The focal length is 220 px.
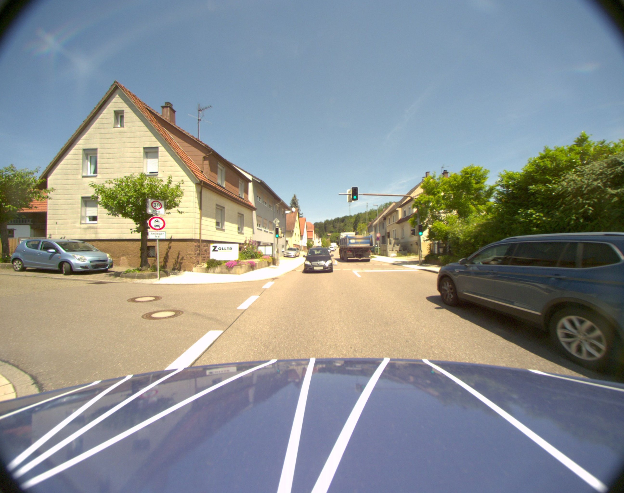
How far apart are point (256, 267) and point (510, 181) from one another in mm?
13482

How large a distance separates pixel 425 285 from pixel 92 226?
1753 centimetres

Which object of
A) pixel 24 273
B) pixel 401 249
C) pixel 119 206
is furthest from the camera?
pixel 401 249

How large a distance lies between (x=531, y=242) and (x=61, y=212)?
22428mm

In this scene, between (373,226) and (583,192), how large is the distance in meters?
49.9

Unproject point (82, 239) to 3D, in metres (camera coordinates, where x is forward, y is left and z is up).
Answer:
(12.33, 13.00, 0.53)

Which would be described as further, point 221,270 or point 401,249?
point 401,249

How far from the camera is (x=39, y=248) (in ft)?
30.4

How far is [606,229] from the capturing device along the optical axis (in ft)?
18.6

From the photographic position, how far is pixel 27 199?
10218 millimetres

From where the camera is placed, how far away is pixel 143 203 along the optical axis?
9.14 m

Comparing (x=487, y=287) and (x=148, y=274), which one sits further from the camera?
(x=148, y=274)

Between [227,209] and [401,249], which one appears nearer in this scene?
[227,209]

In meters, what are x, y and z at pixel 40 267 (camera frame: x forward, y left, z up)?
(9.10, 11.35, -0.77)

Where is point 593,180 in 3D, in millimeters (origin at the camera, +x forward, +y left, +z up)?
(6508, -8316, 2026)

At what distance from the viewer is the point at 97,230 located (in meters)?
12.3

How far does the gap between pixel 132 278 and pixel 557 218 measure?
49.5 feet

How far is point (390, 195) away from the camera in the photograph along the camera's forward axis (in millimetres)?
16853

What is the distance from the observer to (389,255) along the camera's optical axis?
96.7 feet

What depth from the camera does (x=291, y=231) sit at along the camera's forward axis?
138ft

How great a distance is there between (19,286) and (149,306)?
5.58m

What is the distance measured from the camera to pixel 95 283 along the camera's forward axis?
838cm

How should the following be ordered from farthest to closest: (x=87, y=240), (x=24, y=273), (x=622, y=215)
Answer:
(x=87, y=240)
(x=24, y=273)
(x=622, y=215)
